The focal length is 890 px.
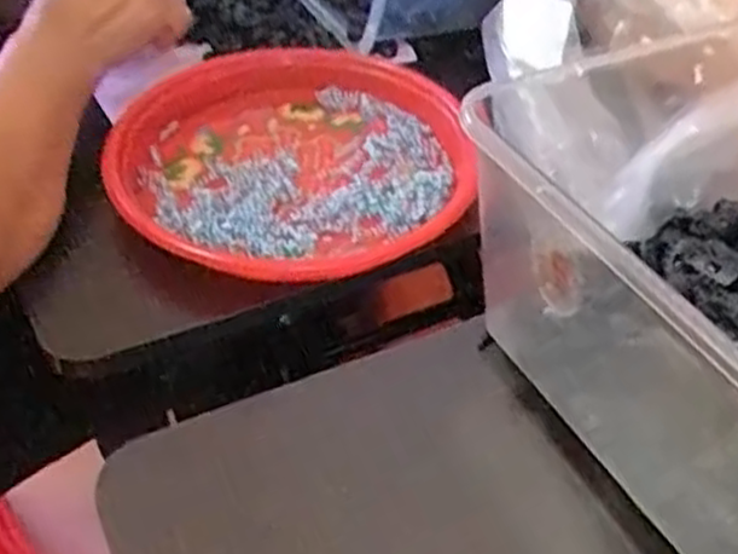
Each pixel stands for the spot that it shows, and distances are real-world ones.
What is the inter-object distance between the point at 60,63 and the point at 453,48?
0.34m

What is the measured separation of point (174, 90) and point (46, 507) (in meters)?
0.77

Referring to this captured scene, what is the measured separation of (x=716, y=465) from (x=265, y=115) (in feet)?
1.36

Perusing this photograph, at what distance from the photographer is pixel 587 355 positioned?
448 millimetres

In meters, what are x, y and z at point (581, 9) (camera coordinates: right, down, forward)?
(0.161, -0.202, 0.676)

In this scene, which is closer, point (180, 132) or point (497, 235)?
point (497, 235)

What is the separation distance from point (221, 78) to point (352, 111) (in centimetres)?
10.0

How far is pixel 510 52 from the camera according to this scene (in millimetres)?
626

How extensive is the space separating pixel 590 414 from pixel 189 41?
1.658ft

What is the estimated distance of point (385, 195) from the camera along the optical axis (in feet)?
1.91

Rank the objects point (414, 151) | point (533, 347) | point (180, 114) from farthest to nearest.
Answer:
1. point (180, 114)
2. point (414, 151)
3. point (533, 347)

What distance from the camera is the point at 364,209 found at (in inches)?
22.43

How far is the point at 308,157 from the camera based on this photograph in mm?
628

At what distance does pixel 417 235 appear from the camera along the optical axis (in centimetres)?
53.9

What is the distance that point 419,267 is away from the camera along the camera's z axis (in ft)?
1.83

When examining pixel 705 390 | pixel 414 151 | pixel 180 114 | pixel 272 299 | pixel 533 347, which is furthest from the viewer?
pixel 180 114

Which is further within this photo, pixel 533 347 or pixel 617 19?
pixel 617 19

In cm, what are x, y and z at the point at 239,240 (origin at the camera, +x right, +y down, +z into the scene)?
(-8.0, -2.3, 55.1)

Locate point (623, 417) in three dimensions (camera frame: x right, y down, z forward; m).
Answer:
(0.117, 0.065, 0.411)

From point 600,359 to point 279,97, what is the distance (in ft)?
1.18

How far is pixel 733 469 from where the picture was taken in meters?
0.37

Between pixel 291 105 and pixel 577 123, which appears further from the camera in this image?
pixel 291 105

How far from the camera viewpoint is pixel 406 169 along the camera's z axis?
23.80 inches
